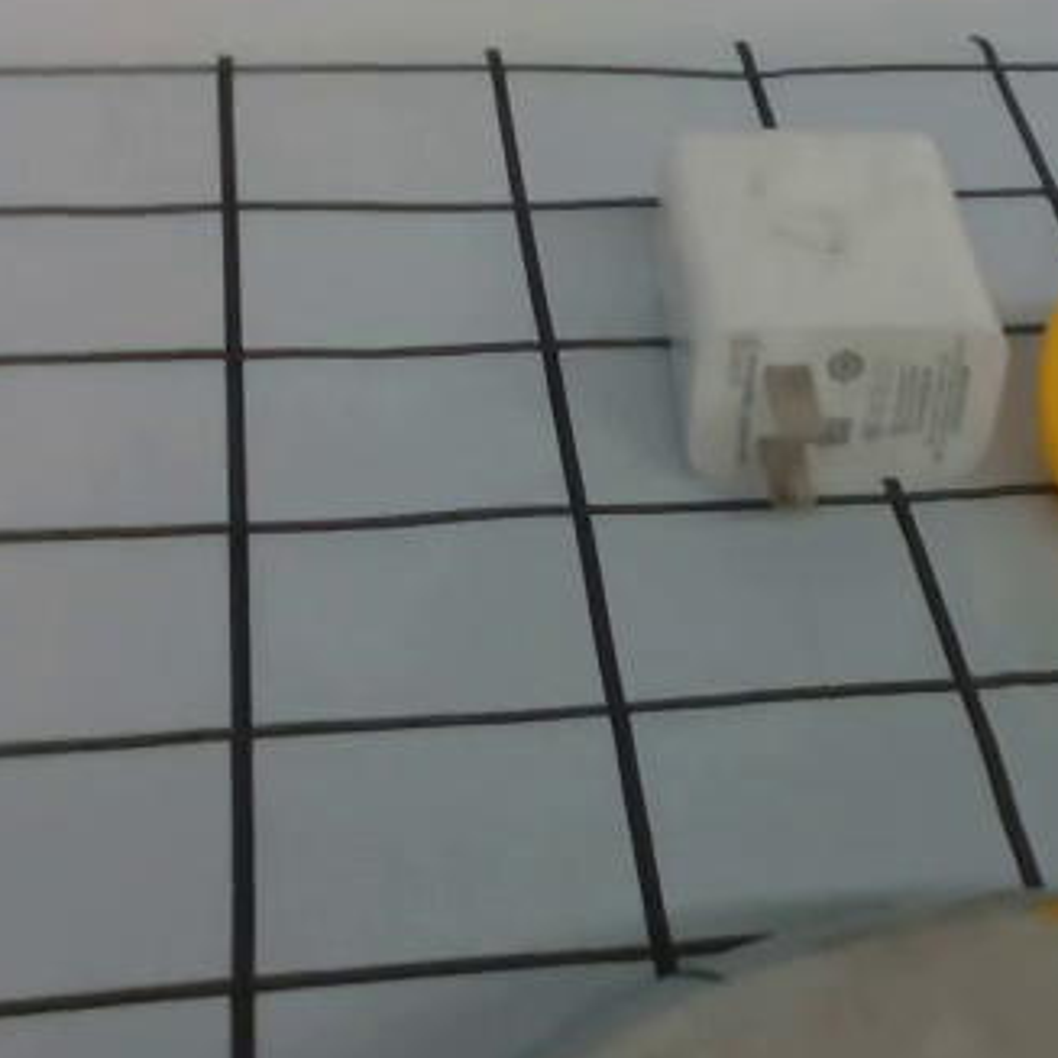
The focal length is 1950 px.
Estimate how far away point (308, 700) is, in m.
0.251
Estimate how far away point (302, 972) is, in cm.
22.0
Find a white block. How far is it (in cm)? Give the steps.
Location: (816, 250)
Edges: (671, 313), (994, 313)
Apparent span = 994 - 671 = 323 px
Physical span ≈ 4.8 cm
Depth = focal length * physical span / apparent span = 1950 * 4.8 / 323 = 29.0 cm
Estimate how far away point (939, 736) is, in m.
0.260
